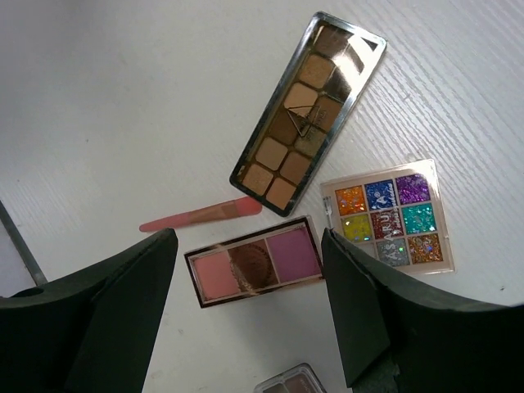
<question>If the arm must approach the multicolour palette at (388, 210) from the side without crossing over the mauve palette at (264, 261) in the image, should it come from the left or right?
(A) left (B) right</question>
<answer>B</answer>
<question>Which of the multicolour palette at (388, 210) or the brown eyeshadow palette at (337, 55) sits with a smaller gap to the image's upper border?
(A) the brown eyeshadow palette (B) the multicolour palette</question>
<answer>A</answer>
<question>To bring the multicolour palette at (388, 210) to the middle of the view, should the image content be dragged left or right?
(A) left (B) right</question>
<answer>A</answer>
